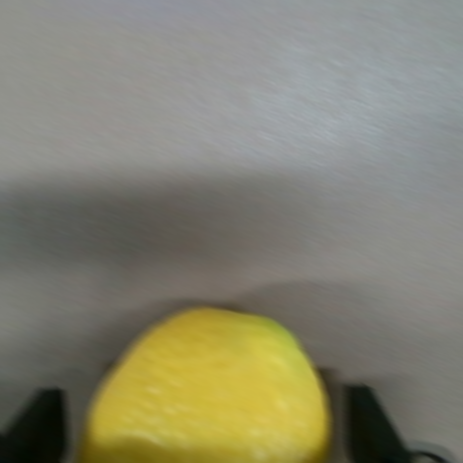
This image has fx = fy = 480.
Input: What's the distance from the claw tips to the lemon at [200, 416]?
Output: 2.2 in.
